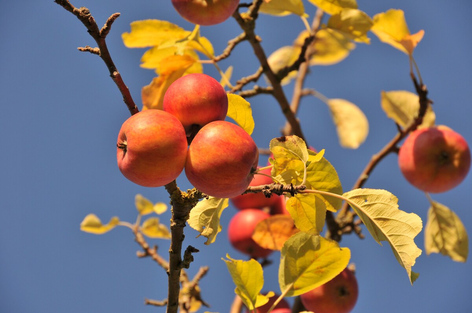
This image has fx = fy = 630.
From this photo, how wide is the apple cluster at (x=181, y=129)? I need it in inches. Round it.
5 in
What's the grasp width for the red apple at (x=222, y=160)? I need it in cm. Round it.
6 cm
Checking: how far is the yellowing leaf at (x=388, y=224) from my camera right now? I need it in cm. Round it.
58 cm
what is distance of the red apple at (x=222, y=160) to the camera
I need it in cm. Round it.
52 cm
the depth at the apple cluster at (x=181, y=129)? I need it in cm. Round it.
54 cm
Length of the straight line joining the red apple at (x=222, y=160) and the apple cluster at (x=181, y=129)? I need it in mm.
45 mm
